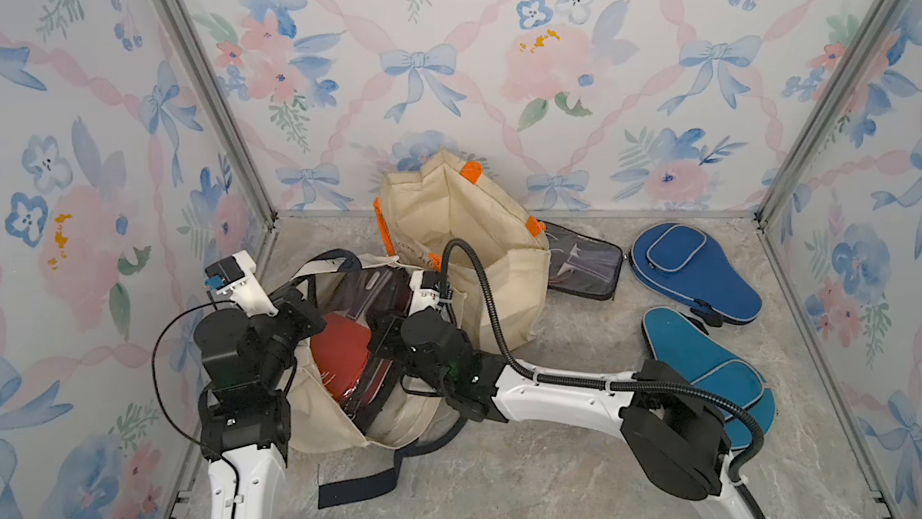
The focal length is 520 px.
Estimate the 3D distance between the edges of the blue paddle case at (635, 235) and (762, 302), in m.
0.286
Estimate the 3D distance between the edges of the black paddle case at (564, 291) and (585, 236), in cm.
15.8
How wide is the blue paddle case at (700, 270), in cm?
16.6
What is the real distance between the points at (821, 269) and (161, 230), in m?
1.250
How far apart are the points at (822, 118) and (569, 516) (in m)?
0.893
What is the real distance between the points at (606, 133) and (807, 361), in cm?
59.7
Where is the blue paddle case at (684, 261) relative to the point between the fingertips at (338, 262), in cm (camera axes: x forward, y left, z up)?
33.9, -62.3, 0.5
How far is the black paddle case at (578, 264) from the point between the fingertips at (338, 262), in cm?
54.4
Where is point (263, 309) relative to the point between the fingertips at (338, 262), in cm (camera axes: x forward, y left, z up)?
-9.3, 6.7, -5.9
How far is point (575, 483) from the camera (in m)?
0.853
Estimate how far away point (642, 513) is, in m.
0.824
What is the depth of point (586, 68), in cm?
98.7
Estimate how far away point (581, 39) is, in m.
0.942
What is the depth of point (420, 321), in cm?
67.0
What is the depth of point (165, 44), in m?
0.886
